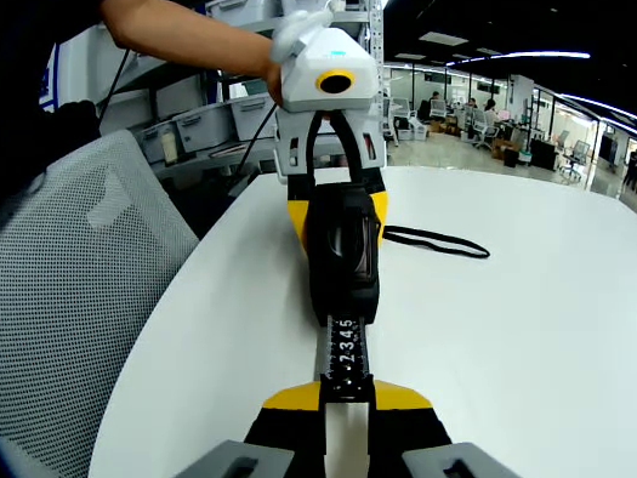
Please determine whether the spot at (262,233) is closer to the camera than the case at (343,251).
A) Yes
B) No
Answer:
B
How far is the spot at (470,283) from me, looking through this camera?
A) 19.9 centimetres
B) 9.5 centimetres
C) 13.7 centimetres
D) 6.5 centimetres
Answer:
A
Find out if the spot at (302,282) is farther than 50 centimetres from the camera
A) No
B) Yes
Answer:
A
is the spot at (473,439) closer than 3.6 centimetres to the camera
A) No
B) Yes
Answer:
A
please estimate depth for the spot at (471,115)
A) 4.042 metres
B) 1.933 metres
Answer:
A
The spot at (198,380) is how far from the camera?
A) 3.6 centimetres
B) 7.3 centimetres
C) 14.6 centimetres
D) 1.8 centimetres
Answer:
C
